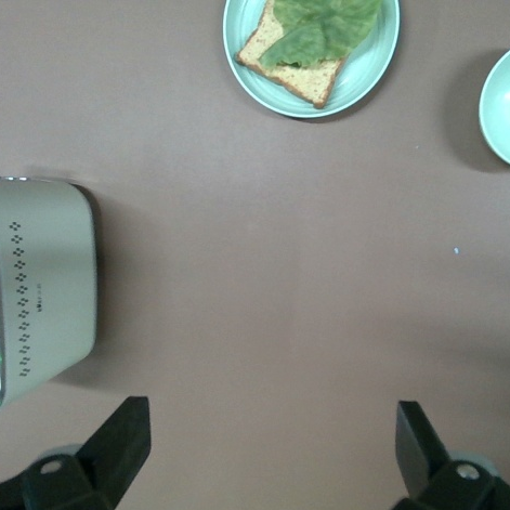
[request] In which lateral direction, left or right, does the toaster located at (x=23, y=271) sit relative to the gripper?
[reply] My answer: left.
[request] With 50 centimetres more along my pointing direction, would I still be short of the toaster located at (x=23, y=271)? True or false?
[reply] false
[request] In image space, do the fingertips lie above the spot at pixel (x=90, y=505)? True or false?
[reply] True.
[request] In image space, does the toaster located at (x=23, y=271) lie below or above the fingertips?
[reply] The toaster located at (x=23, y=271) appears above the fingertips in the picture.
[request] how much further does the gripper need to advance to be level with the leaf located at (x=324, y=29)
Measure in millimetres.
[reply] Something like 319 millimetres.
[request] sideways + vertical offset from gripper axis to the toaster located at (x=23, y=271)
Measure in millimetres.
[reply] Go 280 millimetres to the left and 31 millimetres up.
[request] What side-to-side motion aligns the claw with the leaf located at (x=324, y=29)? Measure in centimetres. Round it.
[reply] 4 centimetres to the right, more or less.
